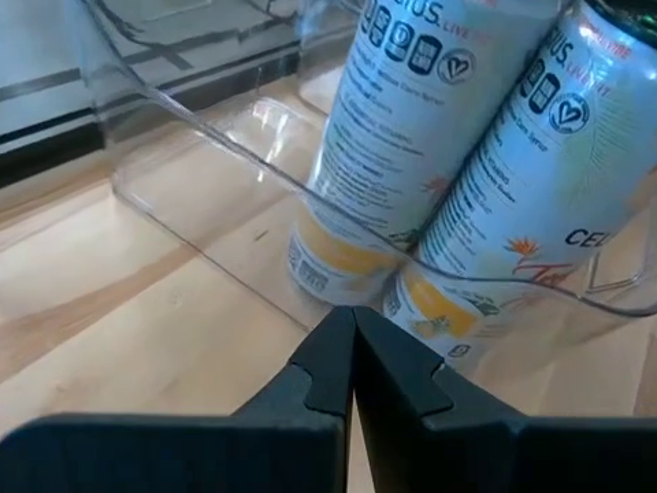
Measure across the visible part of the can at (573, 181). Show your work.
True span ≈ 5.2 cm
Endpoints: (502, 105), (619, 231)
Apparent span = √((619 - 502)² + (231 - 105)²) = 172 px
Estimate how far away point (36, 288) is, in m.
0.196
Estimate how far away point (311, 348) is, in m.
0.080
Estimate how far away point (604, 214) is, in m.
0.130
